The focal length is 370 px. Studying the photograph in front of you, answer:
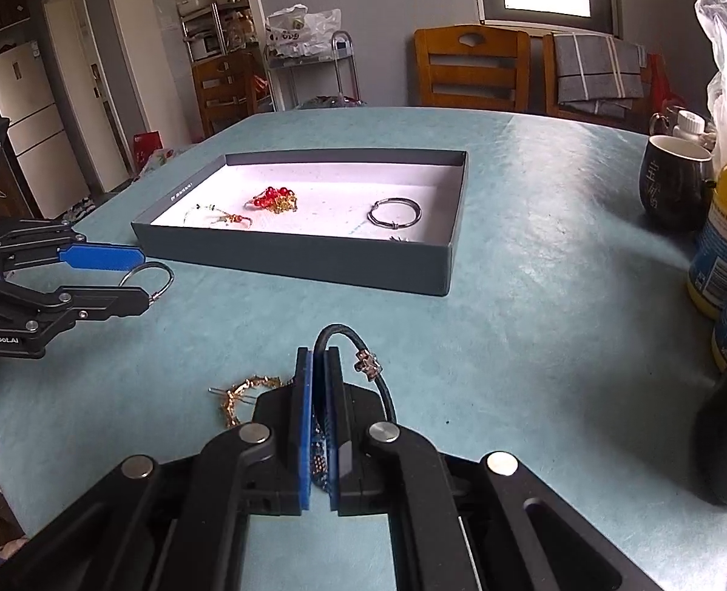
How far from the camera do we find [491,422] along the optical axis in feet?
0.575

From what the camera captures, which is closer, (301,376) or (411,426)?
(301,376)

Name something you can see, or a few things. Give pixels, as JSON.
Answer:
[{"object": "black cord bracelet", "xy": [368, 364]}, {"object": "bangle", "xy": [152, 279]}]

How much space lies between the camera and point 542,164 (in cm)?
39.9

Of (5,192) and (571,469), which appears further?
(5,192)

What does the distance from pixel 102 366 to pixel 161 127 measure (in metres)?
2.506

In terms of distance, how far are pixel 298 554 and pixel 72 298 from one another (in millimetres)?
168

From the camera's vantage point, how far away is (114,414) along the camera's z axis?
0.191 metres

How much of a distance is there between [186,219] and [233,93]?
156.0cm

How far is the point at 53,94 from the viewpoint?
6.869ft

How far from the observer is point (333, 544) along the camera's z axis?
0.446 ft

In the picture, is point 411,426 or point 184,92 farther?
point 184,92

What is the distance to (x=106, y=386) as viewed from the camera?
0.208 meters

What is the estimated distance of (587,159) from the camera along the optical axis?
1.329 ft

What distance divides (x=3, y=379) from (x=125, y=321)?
14.4 cm

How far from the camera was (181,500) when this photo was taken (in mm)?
63

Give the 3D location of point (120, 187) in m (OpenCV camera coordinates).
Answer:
(-2.206, -0.973, 2.786)

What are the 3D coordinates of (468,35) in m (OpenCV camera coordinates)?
(0.398, -0.884, 1.032)
